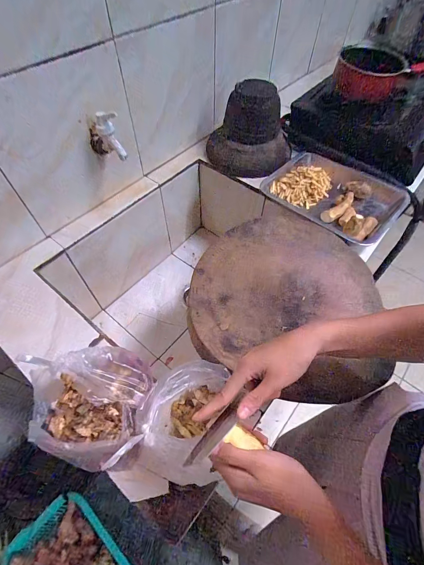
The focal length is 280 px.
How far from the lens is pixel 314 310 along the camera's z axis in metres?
0.497

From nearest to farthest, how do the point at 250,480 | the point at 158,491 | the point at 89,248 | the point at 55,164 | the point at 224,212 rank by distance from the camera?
the point at 250,480, the point at 158,491, the point at 55,164, the point at 89,248, the point at 224,212

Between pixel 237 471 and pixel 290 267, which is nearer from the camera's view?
pixel 237 471

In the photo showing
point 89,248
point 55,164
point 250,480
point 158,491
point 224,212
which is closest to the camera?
point 250,480

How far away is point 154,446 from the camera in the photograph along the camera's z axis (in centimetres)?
35.4

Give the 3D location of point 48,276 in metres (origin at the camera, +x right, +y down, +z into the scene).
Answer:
(-0.379, -0.015, 0.654)

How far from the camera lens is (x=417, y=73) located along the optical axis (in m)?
0.747

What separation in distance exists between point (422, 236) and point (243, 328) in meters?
1.778

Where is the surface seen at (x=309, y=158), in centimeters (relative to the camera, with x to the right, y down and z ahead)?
(27.7, -35.4, 80.6)

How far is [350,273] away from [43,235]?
2.195ft

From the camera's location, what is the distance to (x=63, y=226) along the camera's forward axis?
672 millimetres

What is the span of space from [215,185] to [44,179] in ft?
1.473

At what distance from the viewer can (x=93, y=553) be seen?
2.047 ft

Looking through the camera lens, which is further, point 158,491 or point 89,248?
point 89,248

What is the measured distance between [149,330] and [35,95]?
605mm

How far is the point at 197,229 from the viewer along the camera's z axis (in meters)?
1.026

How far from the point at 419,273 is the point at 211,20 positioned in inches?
69.05

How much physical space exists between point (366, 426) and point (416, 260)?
1718 mm

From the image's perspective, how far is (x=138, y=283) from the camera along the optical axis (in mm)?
929

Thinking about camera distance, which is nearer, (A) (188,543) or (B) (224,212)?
(A) (188,543)

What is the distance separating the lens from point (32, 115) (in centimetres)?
51.3

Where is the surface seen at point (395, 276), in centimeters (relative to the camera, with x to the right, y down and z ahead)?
(115.7, -3.7, 178.3)

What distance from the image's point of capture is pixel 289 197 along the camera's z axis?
2.374ft
